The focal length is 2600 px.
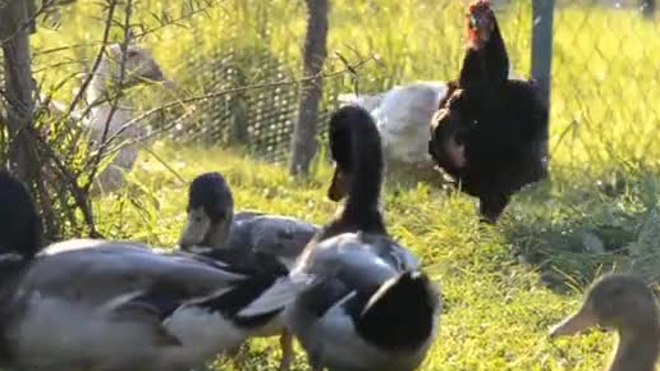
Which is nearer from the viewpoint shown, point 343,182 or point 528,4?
point 343,182

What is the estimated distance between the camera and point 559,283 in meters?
10.9

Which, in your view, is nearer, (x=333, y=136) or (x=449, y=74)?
(x=333, y=136)

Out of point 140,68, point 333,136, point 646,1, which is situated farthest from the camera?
point 646,1

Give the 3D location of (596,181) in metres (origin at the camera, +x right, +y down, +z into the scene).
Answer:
(1.42, -0.02, 13.83)

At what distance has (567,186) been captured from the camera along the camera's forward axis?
45.7 feet

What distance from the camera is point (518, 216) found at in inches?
482

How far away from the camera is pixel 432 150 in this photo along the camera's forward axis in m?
12.2

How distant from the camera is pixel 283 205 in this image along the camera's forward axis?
1359 centimetres

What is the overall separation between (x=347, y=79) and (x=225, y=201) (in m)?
6.53

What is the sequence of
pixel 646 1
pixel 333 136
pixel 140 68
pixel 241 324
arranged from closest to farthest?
1. pixel 241 324
2. pixel 333 136
3. pixel 140 68
4. pixel 646 1

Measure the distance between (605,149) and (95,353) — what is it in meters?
6.85

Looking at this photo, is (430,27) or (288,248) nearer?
(288,248)

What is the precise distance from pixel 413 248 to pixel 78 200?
1.97m

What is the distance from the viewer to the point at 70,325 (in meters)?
7.47

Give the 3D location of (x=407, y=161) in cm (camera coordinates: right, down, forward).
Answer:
(42, -13, 1421)

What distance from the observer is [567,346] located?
30.7ft

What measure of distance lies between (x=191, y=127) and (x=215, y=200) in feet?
23.3

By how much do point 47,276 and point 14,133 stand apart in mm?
2556

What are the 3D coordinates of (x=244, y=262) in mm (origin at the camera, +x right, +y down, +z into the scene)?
(-256, 233, 7832)

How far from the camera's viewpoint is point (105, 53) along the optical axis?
1042cm

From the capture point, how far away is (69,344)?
7.46 metres

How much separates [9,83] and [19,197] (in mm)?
2069
